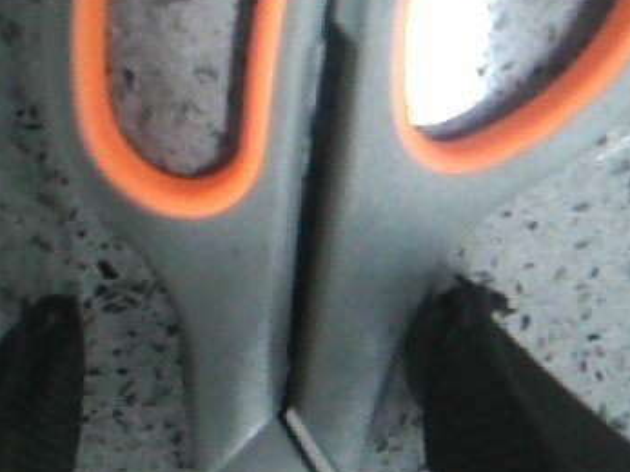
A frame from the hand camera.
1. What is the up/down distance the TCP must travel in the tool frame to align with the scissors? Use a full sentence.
In the gripper's own frame, the scissors's up/down displacement from the approach line is 10 mm up.
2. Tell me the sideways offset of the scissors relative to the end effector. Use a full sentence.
The lateral move that lines the hand up with the scissors is 6 mm to the right.
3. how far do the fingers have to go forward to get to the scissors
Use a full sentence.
The along-axis distance from the fingertips to the scissors works out to 6 mm.
